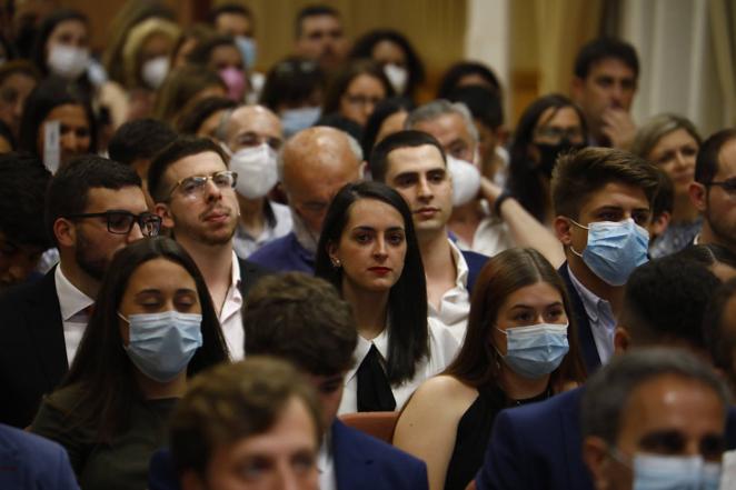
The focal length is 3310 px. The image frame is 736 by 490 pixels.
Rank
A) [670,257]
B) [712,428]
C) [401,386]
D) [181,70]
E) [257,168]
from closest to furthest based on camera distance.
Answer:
[712,428] < [670,257] < [401,386] < [257,168] < [181,70]

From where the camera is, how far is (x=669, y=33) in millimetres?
19797

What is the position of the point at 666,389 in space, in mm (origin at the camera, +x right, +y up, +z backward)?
(640, -310, -7086)

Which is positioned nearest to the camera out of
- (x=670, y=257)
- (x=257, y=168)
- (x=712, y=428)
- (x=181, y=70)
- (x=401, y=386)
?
(x=712, y=428)

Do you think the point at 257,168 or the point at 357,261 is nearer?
the point at 357,261

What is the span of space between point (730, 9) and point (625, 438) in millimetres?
12005

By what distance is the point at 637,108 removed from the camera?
67.3 ft

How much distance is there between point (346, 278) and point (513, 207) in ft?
10.9

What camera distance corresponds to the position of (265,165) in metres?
14.9

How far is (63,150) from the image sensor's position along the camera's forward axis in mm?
15633

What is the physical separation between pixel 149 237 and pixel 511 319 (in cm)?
113

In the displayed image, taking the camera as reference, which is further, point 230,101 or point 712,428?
point 230,101

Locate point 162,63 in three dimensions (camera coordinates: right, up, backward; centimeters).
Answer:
(-132, 117, -2128)

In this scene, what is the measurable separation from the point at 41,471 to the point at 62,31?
13849 mm

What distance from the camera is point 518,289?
398 inches

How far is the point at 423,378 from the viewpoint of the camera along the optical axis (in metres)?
11.3

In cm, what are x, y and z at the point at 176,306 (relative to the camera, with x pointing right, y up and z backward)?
(-56, -18, -970)

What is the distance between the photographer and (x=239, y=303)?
12031mm

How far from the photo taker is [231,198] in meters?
12.3

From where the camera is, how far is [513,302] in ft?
33.2

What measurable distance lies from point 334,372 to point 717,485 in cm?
149

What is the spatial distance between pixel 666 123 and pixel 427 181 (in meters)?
2.12

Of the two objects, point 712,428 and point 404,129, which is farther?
point 404,129
